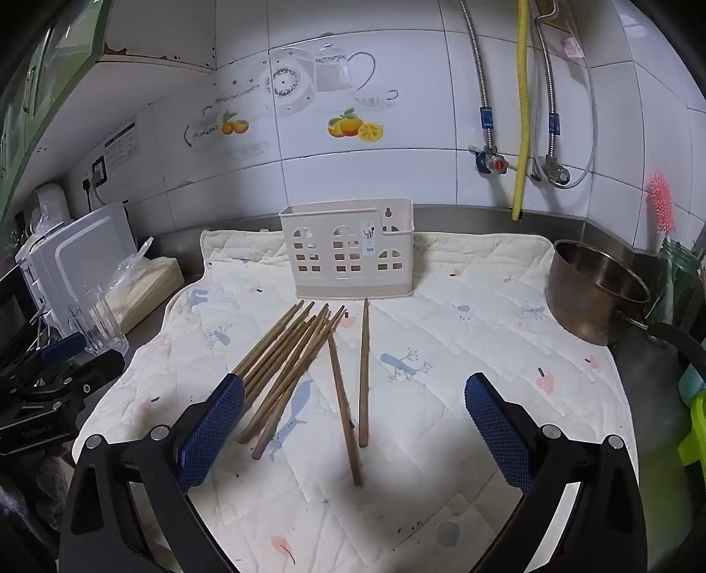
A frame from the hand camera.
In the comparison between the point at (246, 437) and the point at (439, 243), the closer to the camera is the point at (246, 437).
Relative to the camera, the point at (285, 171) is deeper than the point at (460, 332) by 14.3 centimeters.
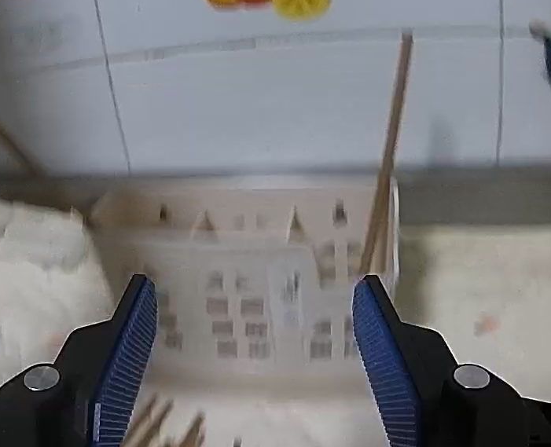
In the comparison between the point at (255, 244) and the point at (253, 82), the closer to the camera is the point at (255, 244).
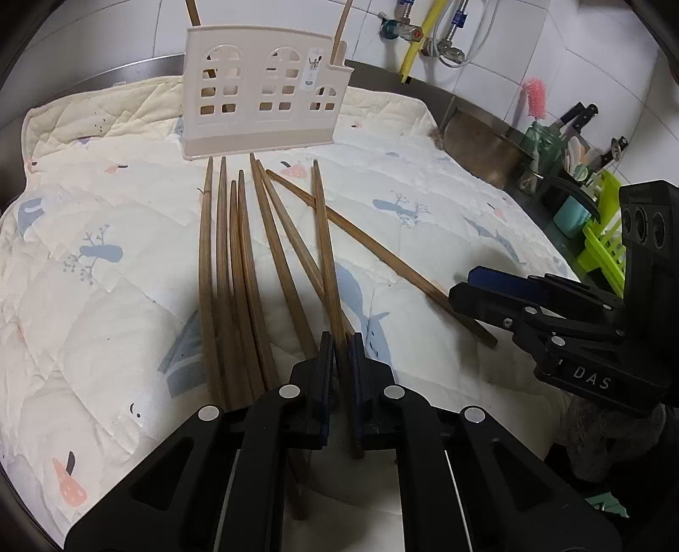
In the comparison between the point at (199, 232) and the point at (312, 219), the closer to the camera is the point at (199, 232).
